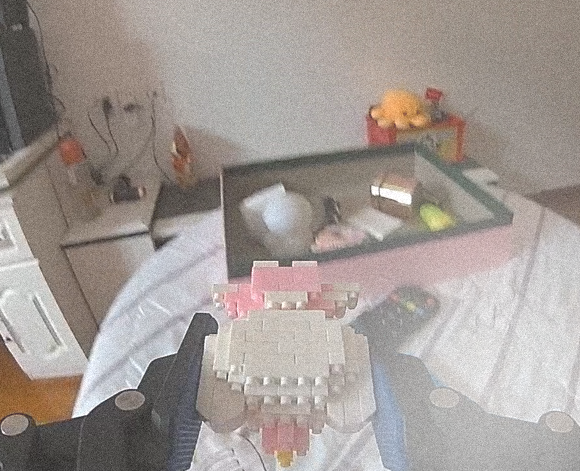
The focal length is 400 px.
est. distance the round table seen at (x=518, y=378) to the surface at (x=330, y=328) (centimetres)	24
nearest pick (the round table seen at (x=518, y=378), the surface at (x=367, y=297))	round table seen at (x=518, y=378)
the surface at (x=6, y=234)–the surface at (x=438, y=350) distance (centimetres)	104
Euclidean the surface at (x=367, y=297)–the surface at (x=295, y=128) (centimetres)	117
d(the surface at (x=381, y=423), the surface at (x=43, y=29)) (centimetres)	153
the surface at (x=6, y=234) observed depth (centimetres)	86
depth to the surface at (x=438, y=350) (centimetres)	29
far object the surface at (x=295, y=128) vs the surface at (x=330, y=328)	surface at (x=295, y=128)
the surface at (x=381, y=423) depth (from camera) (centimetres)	8
